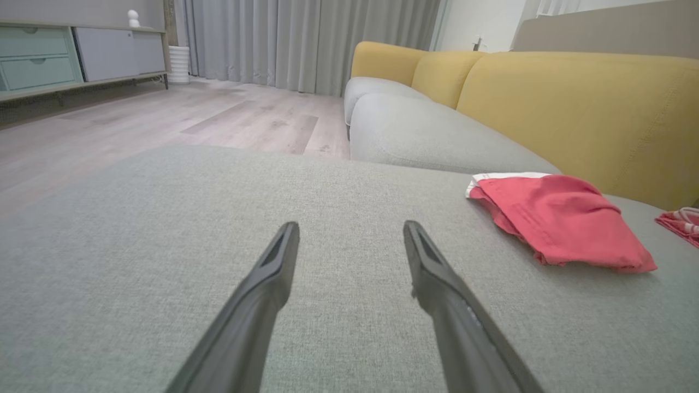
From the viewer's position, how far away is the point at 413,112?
104.1 centimetres

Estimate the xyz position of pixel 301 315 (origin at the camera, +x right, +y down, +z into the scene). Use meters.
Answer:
(-0.033, 0.073, 0.183)

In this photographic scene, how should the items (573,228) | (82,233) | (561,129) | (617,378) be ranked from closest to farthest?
(617,378) → (82,233) → (573,228) → (561,129)

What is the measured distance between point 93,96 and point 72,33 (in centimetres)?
62.6

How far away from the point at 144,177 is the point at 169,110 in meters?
2.006

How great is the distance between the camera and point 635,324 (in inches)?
8.30

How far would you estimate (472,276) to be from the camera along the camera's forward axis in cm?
23.2

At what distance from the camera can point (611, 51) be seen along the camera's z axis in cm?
98.4

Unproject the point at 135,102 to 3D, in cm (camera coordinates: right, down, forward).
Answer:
(-161.0, -80.0, 195.1)

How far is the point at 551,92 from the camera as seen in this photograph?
88.4 cm

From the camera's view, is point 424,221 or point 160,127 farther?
point 160,127

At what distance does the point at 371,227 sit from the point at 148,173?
29.1cm

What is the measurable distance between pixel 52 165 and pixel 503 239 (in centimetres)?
156.6

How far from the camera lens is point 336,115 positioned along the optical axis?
253.1 centimetres

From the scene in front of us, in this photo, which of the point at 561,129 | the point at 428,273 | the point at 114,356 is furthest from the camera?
the point at 561,129

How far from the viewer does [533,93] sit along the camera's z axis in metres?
0.970

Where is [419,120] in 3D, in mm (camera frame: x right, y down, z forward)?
(245, -307, 923)

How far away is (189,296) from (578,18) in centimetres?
178.9

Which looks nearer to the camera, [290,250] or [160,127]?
[290,250]

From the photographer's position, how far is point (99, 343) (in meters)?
0.151

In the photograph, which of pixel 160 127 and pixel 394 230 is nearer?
pixel 394 230

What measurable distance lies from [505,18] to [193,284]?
2.372m

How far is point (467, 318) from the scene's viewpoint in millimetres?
65
